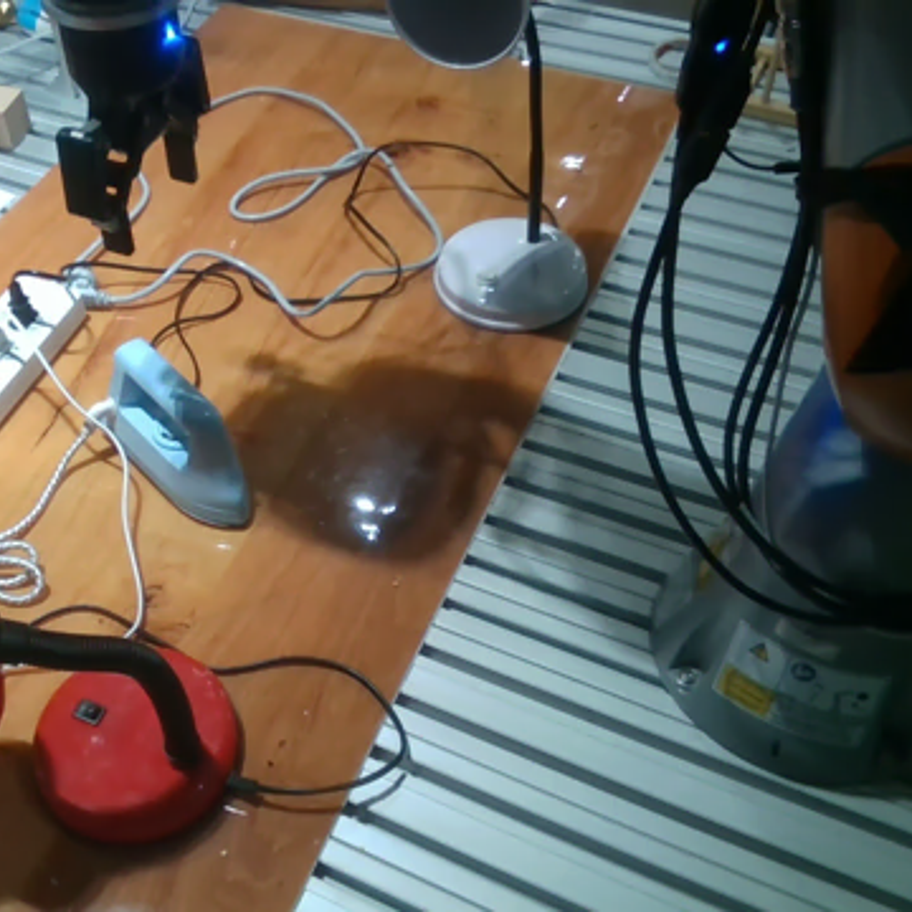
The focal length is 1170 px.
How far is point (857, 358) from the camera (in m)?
0.51
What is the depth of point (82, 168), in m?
0.74
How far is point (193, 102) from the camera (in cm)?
83.5
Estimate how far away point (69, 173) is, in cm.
74.3
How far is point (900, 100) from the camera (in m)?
0.47
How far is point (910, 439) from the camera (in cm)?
51.2
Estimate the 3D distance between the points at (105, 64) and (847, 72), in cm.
42.3
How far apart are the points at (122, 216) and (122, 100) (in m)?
0.08
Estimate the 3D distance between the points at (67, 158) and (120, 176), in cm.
4.1
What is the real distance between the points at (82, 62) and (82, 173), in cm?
6.7
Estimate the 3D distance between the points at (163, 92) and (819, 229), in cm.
43.4
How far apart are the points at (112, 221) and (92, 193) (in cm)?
3.9
